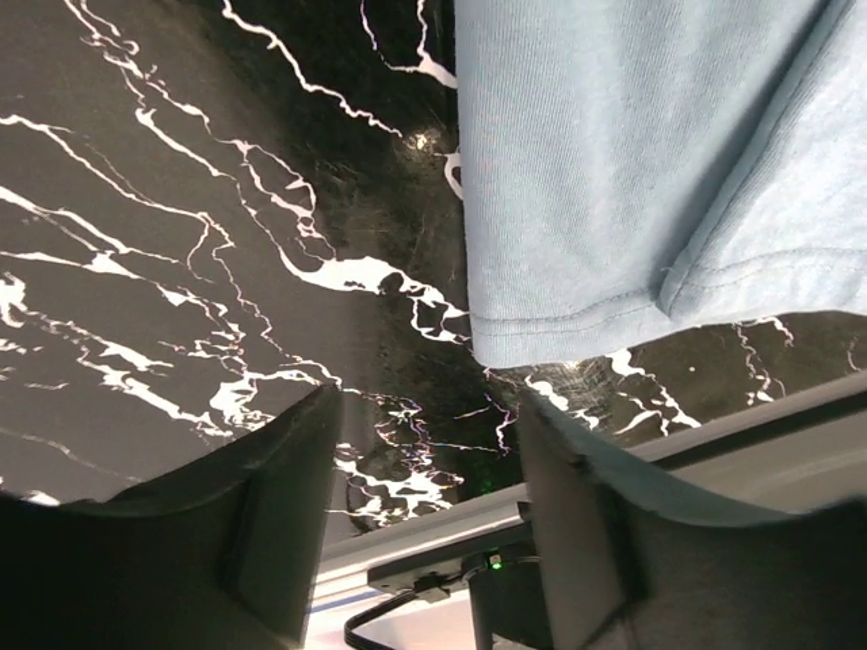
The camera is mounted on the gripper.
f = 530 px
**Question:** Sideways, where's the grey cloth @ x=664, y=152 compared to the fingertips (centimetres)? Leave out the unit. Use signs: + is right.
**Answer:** 6.1

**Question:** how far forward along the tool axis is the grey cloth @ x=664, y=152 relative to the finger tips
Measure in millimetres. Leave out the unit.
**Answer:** 41

